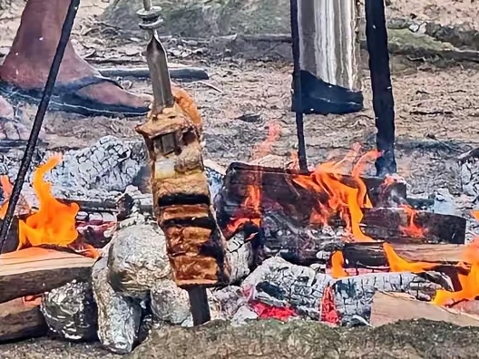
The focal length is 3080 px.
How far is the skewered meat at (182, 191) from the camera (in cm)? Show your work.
Endpoints: (163, 108), (201, 287)
Physical size ≈ 36.5 cm
Apparent size = sqrt((201 - 163)^2 + (287 - 108)^2) = 183 px
Depth = focal length * physical size / apparent size = 3080 * 36.5 / 183 = 614.3 cm
